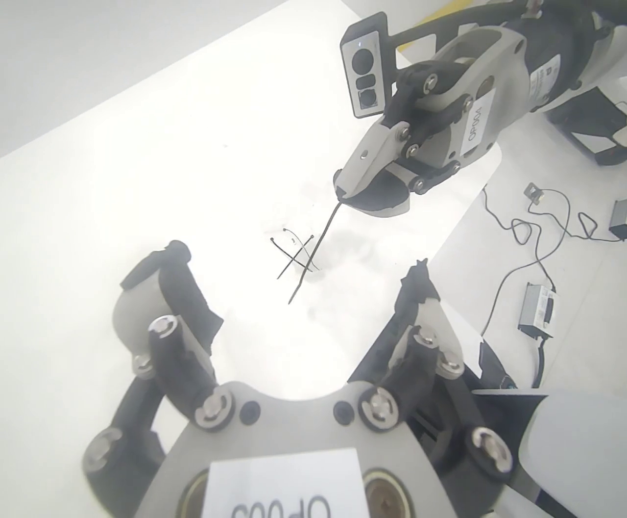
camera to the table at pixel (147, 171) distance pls 0.351 m
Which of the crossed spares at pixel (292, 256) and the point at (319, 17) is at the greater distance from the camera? The point at (319, 17)
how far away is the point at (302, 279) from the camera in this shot 0.359 m
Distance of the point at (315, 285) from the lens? 0.360 m
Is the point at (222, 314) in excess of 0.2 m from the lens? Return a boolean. True
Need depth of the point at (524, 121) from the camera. 1.526 m
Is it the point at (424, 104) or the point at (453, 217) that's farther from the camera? The point at (453, 217)
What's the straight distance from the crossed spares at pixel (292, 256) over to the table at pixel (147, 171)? 0.270 m
